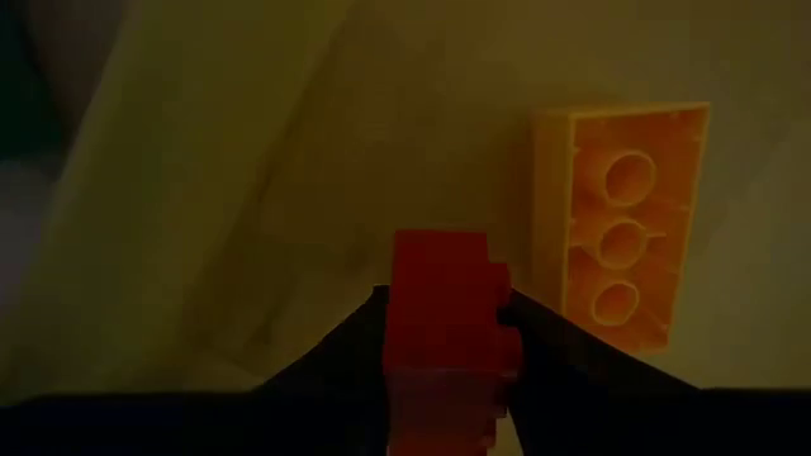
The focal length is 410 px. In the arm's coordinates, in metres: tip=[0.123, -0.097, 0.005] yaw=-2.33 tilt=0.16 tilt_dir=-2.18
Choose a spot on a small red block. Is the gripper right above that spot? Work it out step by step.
Small red block: at (444, 298)
Where the gripper would land: (446, 303)
Gap right in the image ≈ -0.007 m
Gap up in the image ≈ 0.015 m
Image right, in the arm's axes = (cos(yaw), sin(yaw)) = (cos(-2.33), sin(-2.33)) = (-0.688, -0.725)
Image up, in the arm's axes = (-sin(yaw), cos(yaw)) = (0.725, -0.688)
Move = gap right * image right + gap up * image up = -0.007 * (-0.688, -0.725) + 0.015 * (0.725, -0.688) = (0.016, -0.005) m
New position = tip + move = (0.123, -0.097) + (0.016, -0.005) = (0.139, -0.102) m
Distance to move = sqrt(0.016^2 + (-0.005)^2) = 0.017 m
Lined up (within 0.02 m)? 0.017 < 0.02, so yes
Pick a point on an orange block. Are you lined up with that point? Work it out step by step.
Orange block: at (621, 241)
Where the gripper would land: (446, 303)
Gap right in the image ≈ 0.039 m
Gap up in the image ≈ 0.019 m
Image right, in the arm's axes = (cos(yaw), sin(yaw)) = (cos(-2.33), sin(-2.33)) = (-0.688, -0.725)
Image up, in the arm's axes = (-sin(yaw), cos(yaw)) = (0.725, -0.688)
Move = gap right * image right + gap up * image up = 0.039 * (-0.688, -0.725) + 0.019 * (0.725, -0.688) = (-0.013, -0.041) m
New position = tip + move = (0.123, -0.097) + (-0.013, -0.041) = (0.110, -0.138) m
Distance to move = sqrt((-0.013)^2 + (-0.041)^2) = 0.043 m
Lined up (within 0.02 m)? 0.043 >= 0.02, so no
